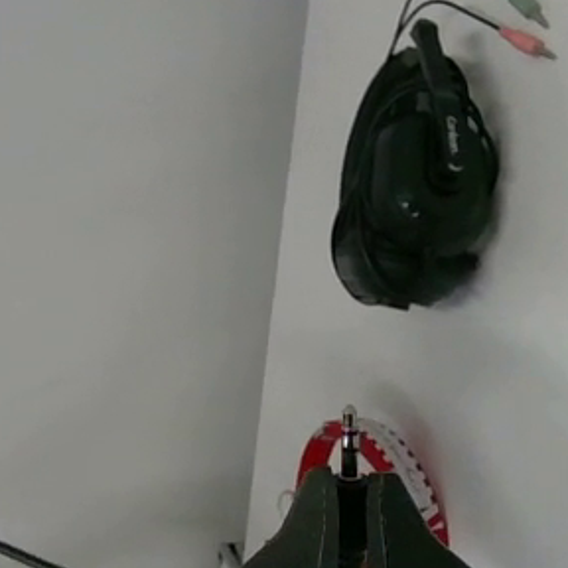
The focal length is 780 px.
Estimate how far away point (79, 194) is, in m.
0.857
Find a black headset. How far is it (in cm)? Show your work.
Pixel: (417, 184)
Endpoints: (400, 308), (443, 49)
Size in the image = √((443 − 400)² + (308 − 49)²) = 263 px
Actual size ≈ 15.3 cm
Depth = focal length × actual size / size in the image = 780 × 15.3 / 263 = 45.4 cm
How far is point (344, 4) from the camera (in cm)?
70.3
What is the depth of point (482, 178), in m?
0.443
